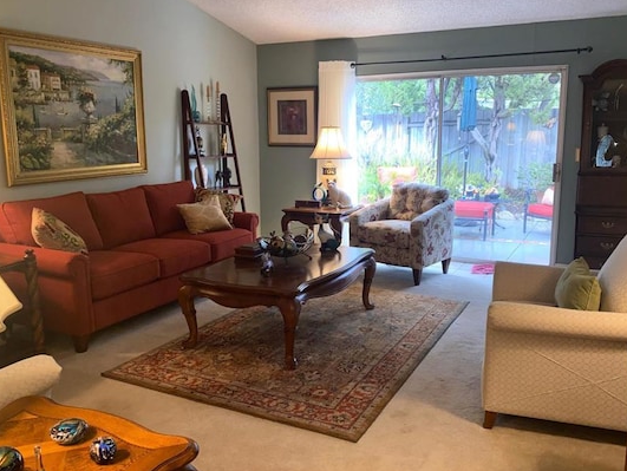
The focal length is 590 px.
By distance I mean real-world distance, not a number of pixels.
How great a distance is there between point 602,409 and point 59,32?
4369mm

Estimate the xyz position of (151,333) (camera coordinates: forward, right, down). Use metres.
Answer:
(4.09, -1.11, 0.67)

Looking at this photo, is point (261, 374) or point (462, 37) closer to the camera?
point (261, 374)

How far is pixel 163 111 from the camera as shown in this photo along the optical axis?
18.4ft

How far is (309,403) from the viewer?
2.98m

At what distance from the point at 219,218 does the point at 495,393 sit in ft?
10.1

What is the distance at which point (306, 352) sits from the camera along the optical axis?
363 cm

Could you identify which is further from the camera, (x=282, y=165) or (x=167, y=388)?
(x=282, y=165)

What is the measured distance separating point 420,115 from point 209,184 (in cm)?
235

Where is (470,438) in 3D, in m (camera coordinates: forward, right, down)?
(2.65, 0.71, 0.91)

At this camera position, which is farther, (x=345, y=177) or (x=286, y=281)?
(x=345, y=177)

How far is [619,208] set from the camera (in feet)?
16.7

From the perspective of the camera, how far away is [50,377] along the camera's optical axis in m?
1.97

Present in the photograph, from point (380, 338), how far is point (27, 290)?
219cm

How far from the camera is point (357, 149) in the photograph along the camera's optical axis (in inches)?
260

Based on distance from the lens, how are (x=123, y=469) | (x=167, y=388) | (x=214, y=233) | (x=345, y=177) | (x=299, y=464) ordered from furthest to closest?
1. (x=345, y=177)
2. (x=214, y=233)
3. (x=167, y=388)
4. (x=299, y=464)
5. (x=123, y=469)

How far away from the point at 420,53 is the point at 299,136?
163 centimetres

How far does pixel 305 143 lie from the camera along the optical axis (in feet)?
22.1

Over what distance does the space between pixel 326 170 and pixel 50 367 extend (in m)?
4.59

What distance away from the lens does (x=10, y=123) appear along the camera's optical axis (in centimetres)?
419

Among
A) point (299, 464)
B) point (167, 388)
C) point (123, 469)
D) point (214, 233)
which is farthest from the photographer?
point (214, 233)

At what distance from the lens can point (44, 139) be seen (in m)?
4.46

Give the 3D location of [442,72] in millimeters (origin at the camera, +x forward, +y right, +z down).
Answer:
(5962, 1300, -1645)
